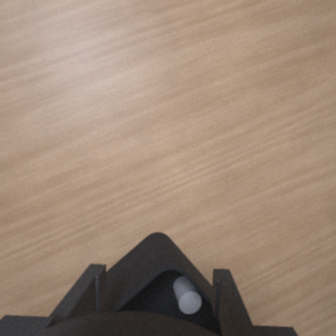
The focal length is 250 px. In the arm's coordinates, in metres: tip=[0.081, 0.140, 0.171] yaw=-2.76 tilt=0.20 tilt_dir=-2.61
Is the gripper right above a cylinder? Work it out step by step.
Cylinder: at (186, 295)
Going straight down, the gripper lands at: (147, 232)
Error right in the picture: about 0.035 m
Error up in the picture: about -0.049 m
Picture right, in the arm's axes = (cos(yaw), sin(yaw)) = (cos(-2.76), sin(-2.76)) = (-0.928, -0.372)
Picture up, in the arm's axes = (-sin(yaw), cos(yaw)) = (0.372, -0.928)
Move = error right * picture right + error up * picture up = 0.035 * (-0.928, -0.372) + (-0.049) * (0.372, -0.928) = (-0.051, 0.032) m
New position = tip + move = (0.081, 0.140) + (-0.051, 0.032) = (0.030, 0.172) m
Length of the move = sqrt((-0.051)^2 + 0.032^2) = 0.060 m
Lined up (within 0.02 m)? 0.060 >= 0.02, so no
